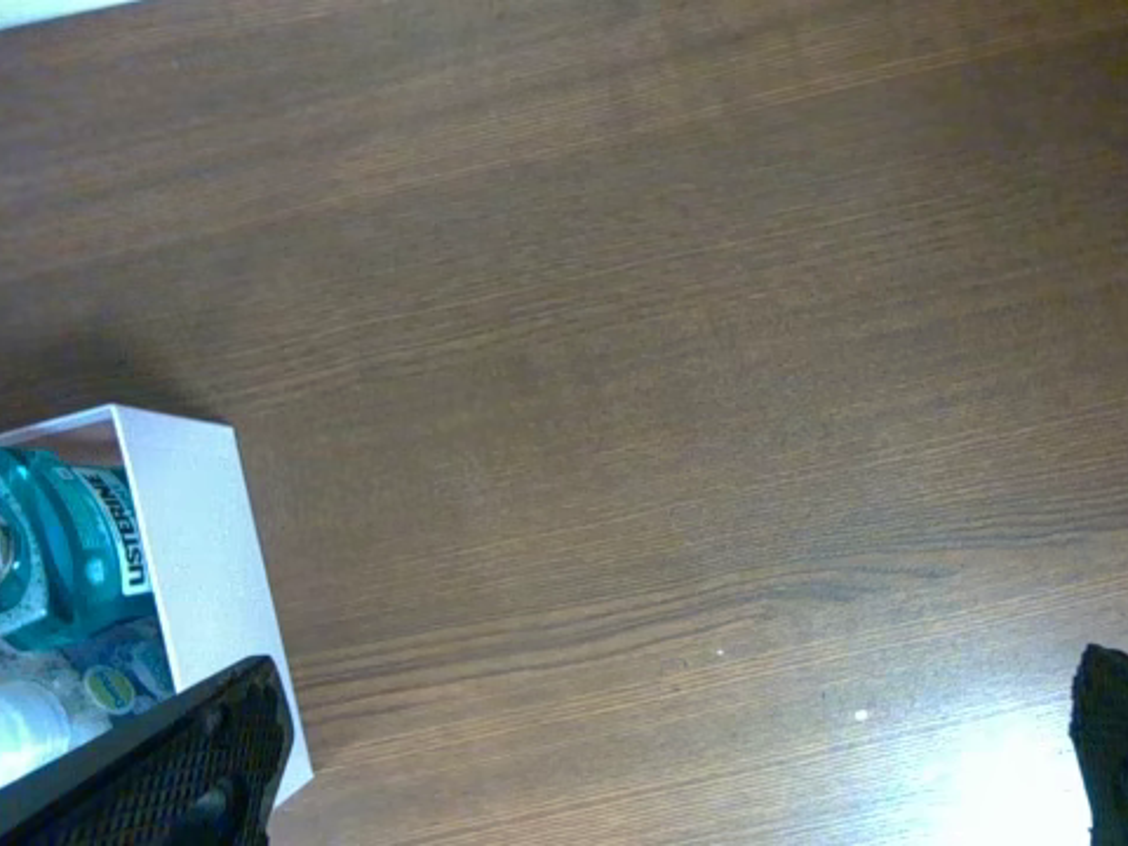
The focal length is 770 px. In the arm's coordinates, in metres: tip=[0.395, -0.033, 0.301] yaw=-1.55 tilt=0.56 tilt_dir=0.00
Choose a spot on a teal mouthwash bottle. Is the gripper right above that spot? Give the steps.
Teal mouthwash bottle: at (27, 548)
Spot straight below the gripper: (650, 564)
Error right in the picture ≈ -0.229 m
Error up in the picture ≈ 0.011 m
Picture right, in the arm's axes = (cos(yaw), sin(yaw)) = (cos(-1.55), sin(-1.55)) = (0.021, -1.000)
Picture up, in the arm's axes = (-sin(yaw), cos(yaw)) = (1.000, 0.021)
Move = error right × picture right + error up × picture up = -0.229 × (0.021, -1.000) + 0.011 × (1.000, 0.021) = (0.006, 0.229) m
Target = tip + move = (0.395, -0.033) + (0.006, 0.229) = (0.401, 0.196) m
Distance to move = √(0.006² + 0.229²) = 0.229 m
Lined up (within 0.02 m)? 0.229 ≥ 0.02, so no
